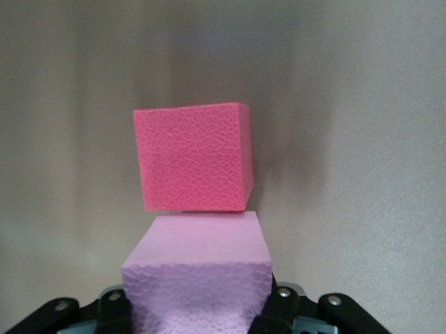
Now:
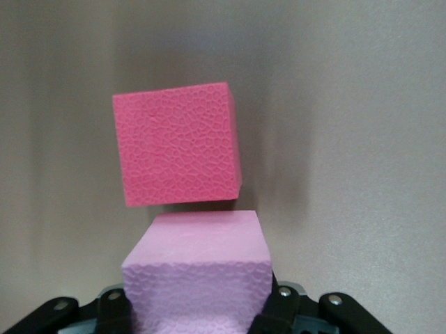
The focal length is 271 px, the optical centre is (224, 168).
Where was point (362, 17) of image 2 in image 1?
out of view
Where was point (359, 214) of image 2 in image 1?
[373, 208]
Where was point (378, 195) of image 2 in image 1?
[394, 191]
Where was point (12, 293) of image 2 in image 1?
[50, 259]
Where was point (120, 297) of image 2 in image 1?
on the gripper
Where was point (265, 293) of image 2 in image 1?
on the gripper
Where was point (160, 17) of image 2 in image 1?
out of view
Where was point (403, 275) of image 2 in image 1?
[413, 271]
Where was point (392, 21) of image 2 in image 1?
out of view
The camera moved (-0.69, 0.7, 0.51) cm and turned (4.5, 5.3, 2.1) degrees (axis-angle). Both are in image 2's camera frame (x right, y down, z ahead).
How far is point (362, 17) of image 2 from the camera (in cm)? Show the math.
In image 1: out of view, so can't triangulate
Estimated depth ≈ 17.2 cm
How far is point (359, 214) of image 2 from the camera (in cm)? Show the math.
In image 1: (373, 208)
Lens distortion: small
With the camera's turn undone = (373, 208) rotated by (-4.5, -5.3, -2.1) degrees = (345, 223)
Shift in x = 345 − 359 = -14 px
Pixels from centre = 345 − 224 = 121 px
Depth = (focal length × move right − pixels from centre × move ahead) ÷ shift = (271 × (-0.69) − 121 × 0.51) ÷ (-14) = (-186.99 − 61.71) ÷ (-14) = -248.7 ÷ (-14) = 17.8 cm
